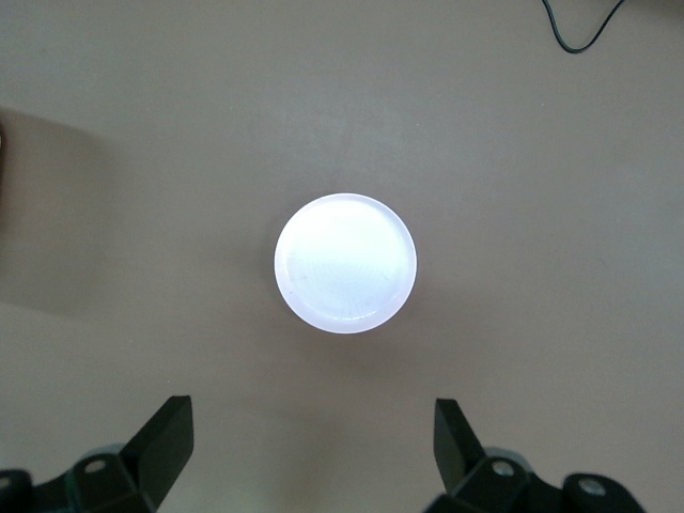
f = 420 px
depth at the pale pink round plate at (344, 262) (cm):
55
depth to the surface at (618, 310) (cm):
55
camera range to the surface at (425, 250) (cm):
54
the surface at (537, 172) z-depth (cm):
53
line length the surface at (537, 172) to the surface at (461, 146) (cm):
10
